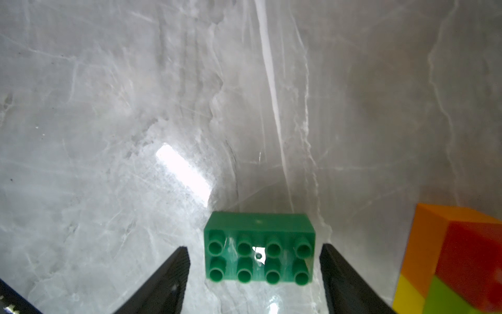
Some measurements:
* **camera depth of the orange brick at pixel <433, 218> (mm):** 102
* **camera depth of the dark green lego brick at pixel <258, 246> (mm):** 100
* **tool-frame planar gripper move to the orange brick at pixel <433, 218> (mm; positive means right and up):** (106, 12)
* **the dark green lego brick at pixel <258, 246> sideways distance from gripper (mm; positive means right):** 5
